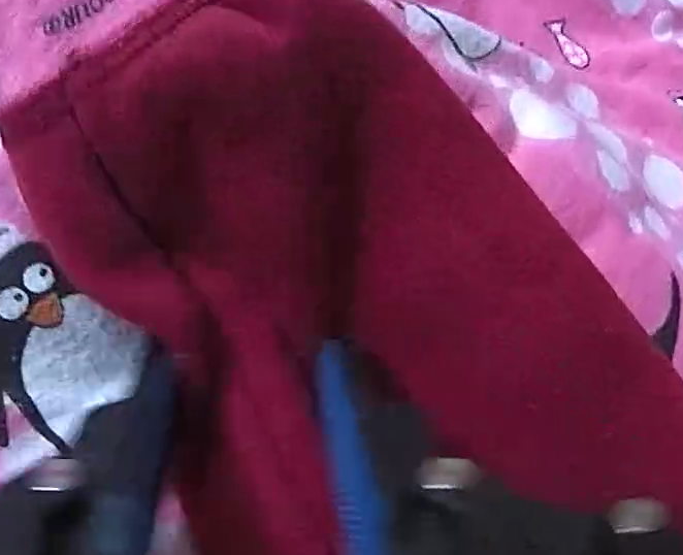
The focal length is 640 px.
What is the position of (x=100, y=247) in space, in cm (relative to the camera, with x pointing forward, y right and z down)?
(10.1, -4.0, -0.5)

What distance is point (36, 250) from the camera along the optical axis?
0.336 feet

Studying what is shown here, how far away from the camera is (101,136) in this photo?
0.318 feet

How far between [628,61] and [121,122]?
0.561 ft

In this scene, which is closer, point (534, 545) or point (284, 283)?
point (534, 545)

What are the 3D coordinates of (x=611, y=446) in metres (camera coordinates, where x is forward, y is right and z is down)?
(0.103, 0.048, 0.031)

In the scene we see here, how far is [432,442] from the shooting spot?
8.9 centimetres

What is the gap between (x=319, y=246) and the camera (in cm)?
10.6

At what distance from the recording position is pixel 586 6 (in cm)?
20.4

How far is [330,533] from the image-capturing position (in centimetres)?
9.5

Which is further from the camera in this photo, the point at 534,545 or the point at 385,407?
the point at 385,407

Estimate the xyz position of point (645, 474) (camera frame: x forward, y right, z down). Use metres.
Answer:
(0.102, 0.055, 0.037)

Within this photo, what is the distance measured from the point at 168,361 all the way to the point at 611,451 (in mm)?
79

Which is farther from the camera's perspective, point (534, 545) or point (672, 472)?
point (672, 472)

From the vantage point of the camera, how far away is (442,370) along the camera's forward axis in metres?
0.106

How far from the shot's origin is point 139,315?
0.337 feet

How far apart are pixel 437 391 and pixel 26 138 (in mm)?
82

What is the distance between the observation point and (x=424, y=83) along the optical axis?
0.106m

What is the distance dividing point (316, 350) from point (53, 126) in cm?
5.8

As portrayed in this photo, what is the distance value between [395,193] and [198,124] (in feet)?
0.115

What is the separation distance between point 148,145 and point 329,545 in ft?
0.232
